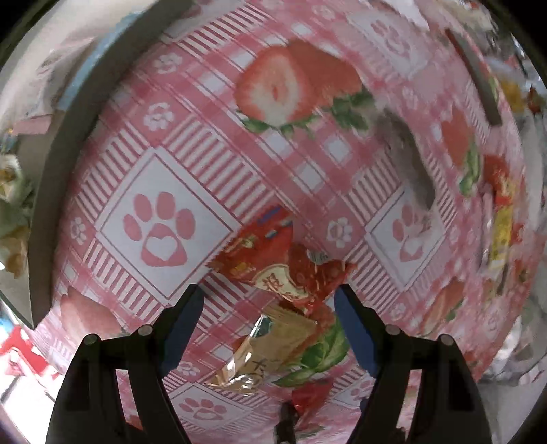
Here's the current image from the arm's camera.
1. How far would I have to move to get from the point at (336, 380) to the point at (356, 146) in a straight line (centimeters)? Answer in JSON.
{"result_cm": 19.9}
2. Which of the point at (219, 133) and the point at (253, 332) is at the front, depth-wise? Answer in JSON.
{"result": "point at (219, 133)"}
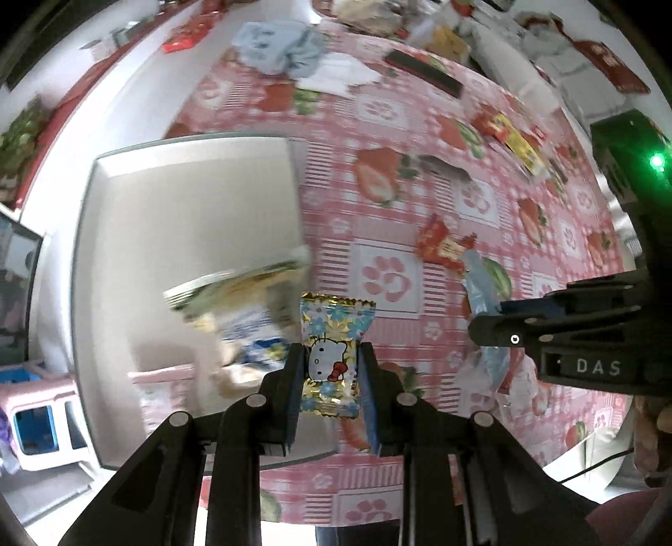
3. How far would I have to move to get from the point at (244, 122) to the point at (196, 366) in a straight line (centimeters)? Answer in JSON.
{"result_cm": 27.2}
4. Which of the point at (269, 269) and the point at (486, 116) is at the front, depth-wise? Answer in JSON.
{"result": "point at (269, 269)"}
